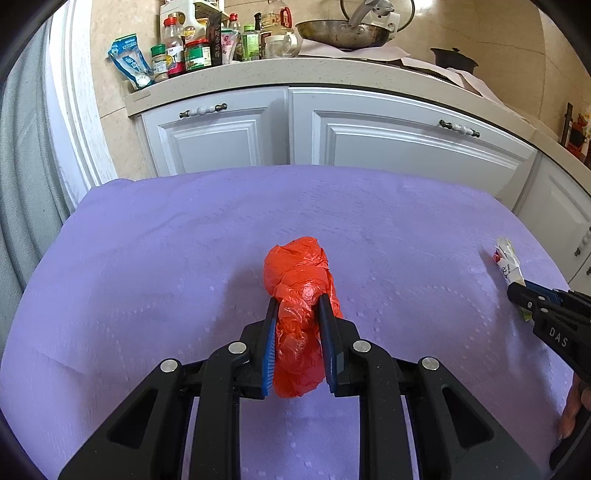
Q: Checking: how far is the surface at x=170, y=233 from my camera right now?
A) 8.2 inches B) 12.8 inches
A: A
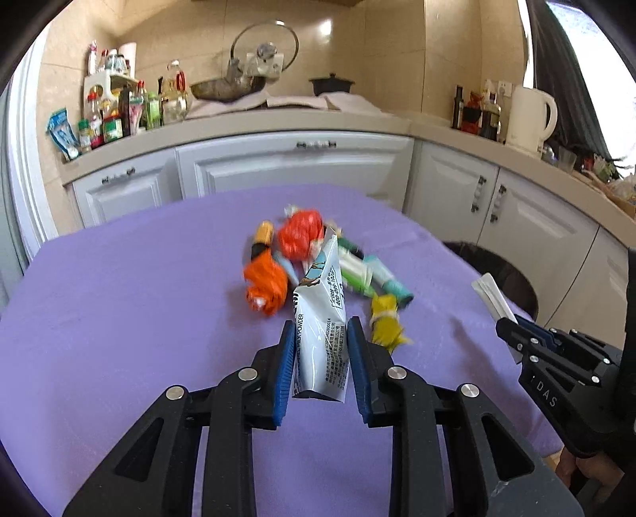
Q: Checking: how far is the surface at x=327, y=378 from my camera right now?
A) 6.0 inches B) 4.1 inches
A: B
